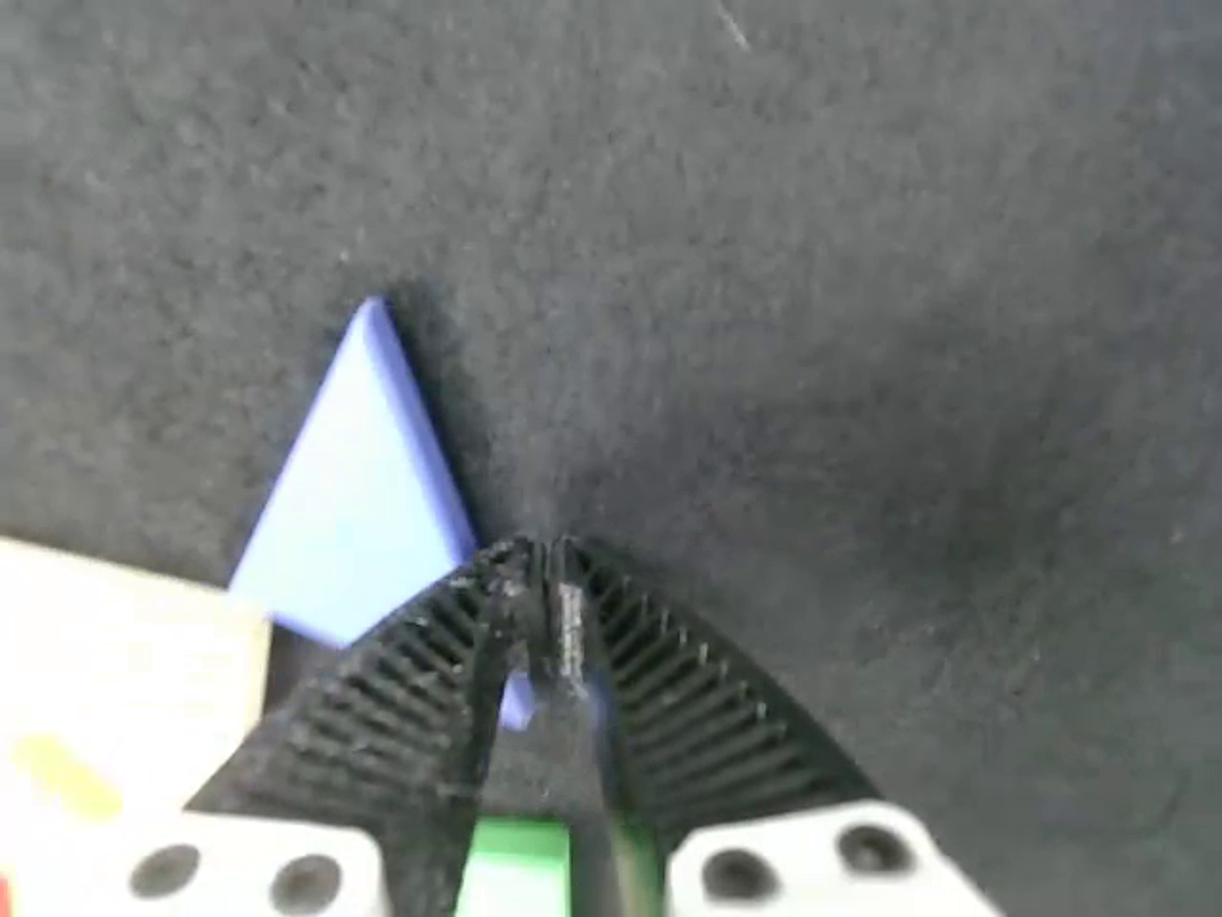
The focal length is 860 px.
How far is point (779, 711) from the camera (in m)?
0.093
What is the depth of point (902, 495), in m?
0.121
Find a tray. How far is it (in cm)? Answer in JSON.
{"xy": [115, 650], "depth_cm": 13.1}
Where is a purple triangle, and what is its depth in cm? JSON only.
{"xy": [359, 495], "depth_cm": 11.7}
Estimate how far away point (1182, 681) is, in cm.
13.4
